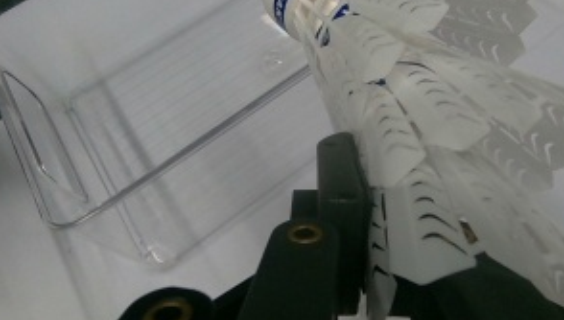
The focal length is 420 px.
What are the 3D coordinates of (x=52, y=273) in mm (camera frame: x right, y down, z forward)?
(-125, 62, 241)

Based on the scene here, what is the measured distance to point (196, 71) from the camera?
0.29 metres

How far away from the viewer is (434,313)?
0.06 m

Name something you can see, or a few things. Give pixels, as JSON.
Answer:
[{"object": "clear plastic bin", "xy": [110, 92]}, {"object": "white shuttlecock", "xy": [417, 102]}]

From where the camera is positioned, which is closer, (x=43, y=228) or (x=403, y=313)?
(x=403, y=313)

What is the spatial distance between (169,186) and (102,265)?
5.4 cm

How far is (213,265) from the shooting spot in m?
0.22

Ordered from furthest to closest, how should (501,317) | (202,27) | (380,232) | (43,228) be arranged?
(202,27), (43,228), (380,232), (501,317)

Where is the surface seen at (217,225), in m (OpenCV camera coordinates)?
(-0.034, 0.035, 0.230)

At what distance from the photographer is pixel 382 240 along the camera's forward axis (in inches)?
2.97

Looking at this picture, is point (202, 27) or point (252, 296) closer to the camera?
point (252, 296)

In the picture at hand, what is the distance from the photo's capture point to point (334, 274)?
0.205ft

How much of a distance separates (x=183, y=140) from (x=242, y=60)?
67 millimetres

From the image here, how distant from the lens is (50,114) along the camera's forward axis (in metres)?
0.30

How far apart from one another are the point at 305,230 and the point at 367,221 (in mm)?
13

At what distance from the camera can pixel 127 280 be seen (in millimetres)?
228

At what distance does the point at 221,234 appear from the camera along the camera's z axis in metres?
0.23

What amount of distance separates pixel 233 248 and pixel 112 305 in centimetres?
6.8
